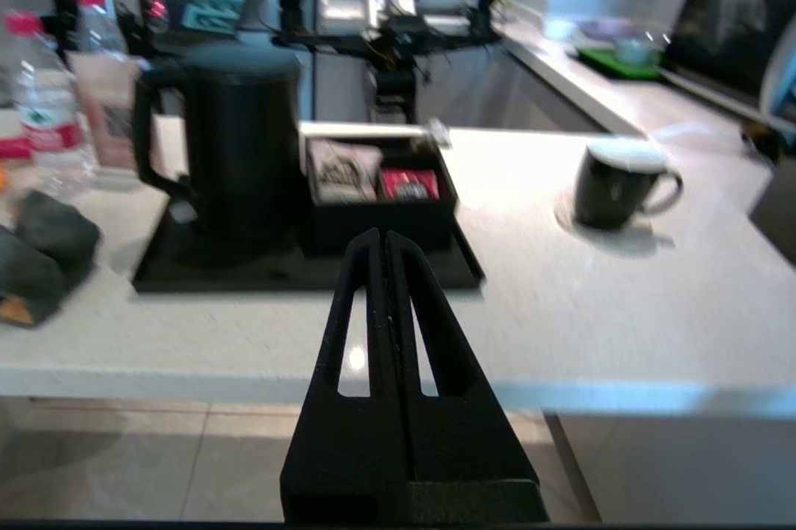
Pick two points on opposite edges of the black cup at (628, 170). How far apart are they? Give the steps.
Actual span: about 10.1 cm
Endpoints: (628, 139), (628, 220)
Span in pixels = 220 - 139 = 81 px
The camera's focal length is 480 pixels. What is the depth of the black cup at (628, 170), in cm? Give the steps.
Depth = focal length * actual span / span in pixels = 480 * 10.1 / 81 = 59.9 cm
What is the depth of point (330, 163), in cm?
56.0
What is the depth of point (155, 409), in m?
1.234
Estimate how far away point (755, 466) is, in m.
0.720
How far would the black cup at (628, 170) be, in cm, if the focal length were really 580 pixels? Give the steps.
Depth = focal length * actual span / span in pixels = 580 * 10.1 / 81 = 72.3 cm
